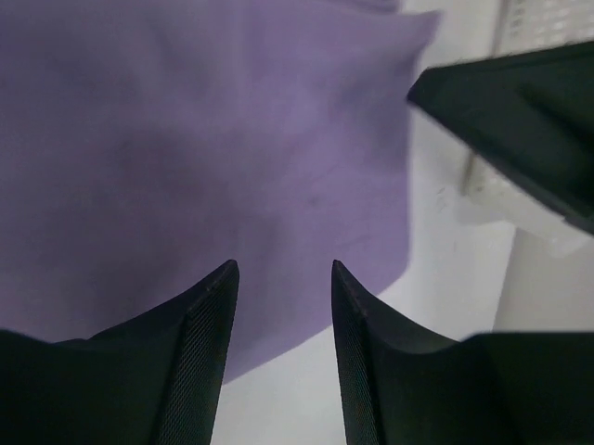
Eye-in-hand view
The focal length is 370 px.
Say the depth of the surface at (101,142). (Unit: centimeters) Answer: 14.5
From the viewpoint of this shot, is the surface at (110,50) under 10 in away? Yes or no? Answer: Yes
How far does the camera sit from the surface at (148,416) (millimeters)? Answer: 64
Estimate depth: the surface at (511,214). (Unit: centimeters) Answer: 37.7
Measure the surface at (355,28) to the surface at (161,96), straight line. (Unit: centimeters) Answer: 13.5
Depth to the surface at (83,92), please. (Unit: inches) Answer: 5.4
